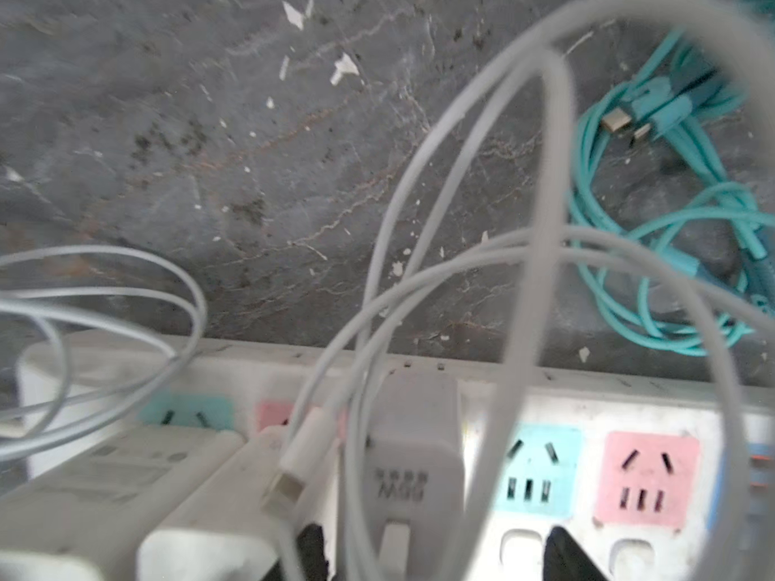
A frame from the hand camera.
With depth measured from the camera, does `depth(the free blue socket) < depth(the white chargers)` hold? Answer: no
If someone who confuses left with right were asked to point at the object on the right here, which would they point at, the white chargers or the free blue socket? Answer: the white chargers
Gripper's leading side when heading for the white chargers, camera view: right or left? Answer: left
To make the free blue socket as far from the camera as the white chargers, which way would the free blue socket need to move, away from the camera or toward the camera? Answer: toward the camera
